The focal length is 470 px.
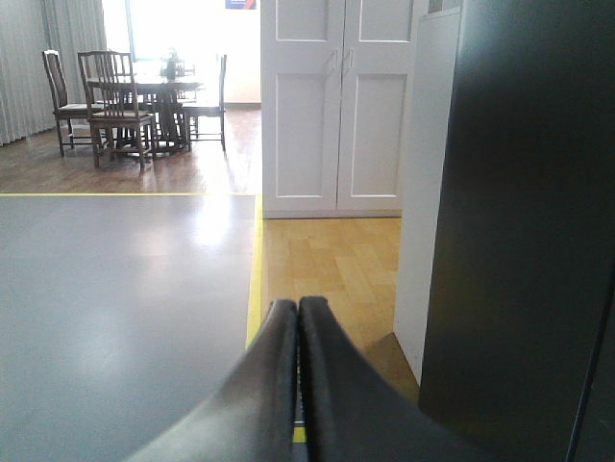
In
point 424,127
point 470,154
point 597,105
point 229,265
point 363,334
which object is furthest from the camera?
point 229,265

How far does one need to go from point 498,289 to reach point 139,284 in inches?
58.95

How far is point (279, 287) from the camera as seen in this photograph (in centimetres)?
193.3

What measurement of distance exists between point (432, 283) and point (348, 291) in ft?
2.472

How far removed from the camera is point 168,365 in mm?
1489

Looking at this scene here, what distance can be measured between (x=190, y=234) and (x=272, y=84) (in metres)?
0.883

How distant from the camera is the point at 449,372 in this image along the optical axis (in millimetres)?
1078

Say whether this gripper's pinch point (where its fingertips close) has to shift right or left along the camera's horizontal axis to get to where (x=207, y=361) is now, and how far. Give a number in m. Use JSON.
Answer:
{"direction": "left", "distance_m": 0.276}

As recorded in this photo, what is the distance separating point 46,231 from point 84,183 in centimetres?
91.0

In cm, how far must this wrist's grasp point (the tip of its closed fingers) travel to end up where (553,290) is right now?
68.7

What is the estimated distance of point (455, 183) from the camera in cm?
102.2

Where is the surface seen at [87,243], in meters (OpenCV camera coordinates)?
(-1.044, 0.151, 2.406)

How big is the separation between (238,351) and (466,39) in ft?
3.669

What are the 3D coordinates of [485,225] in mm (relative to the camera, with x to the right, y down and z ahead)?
(362, 24, 892)

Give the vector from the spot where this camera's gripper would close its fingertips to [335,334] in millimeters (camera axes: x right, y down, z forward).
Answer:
(8, -6, -27)

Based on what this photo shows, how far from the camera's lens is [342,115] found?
7.975ft

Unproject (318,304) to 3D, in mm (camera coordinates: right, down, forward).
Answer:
(6, 21, 110)

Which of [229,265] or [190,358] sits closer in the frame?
[190,358]

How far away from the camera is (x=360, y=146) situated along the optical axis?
8.194 feet

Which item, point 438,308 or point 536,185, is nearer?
point 536,185

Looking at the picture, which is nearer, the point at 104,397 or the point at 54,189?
the point at 104,397

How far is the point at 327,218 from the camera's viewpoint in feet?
8.566

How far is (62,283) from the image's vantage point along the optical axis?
1.992m

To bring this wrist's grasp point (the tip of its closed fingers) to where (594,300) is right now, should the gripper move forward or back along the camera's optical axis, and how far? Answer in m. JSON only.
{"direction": "forward", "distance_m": 0.486}

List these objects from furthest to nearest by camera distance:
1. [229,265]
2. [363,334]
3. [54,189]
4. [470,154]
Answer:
1. [54,189]
2. [229,265]
3. [363,334]
4. [470,154]

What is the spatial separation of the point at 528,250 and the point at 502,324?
0.163 meters

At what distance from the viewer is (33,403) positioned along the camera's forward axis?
1.348 meters
